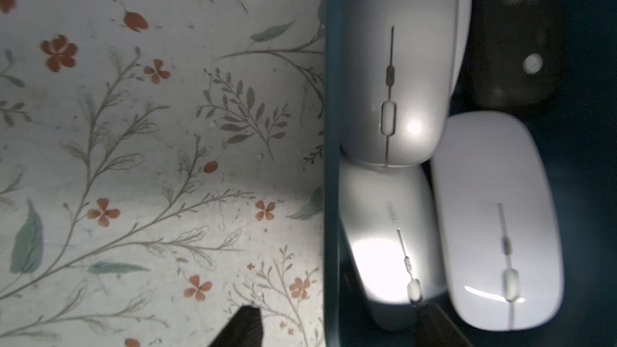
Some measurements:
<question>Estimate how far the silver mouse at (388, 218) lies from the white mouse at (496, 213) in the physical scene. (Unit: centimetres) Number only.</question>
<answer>5.6</answer>
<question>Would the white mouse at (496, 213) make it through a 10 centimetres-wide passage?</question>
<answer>Yes</answer>
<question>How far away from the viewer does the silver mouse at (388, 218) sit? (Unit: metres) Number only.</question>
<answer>0.153</answer>
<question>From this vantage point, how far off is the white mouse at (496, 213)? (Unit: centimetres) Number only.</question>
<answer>14.7</answer>
